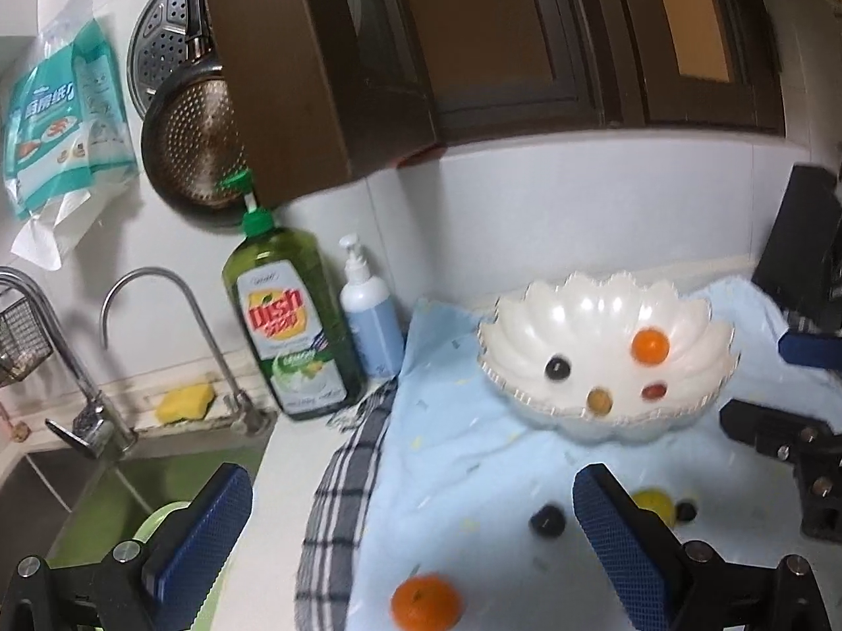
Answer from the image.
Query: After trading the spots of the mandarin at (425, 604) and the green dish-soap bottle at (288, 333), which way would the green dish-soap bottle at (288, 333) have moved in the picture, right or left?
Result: right
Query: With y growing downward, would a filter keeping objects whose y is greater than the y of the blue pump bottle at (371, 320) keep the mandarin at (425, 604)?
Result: yes
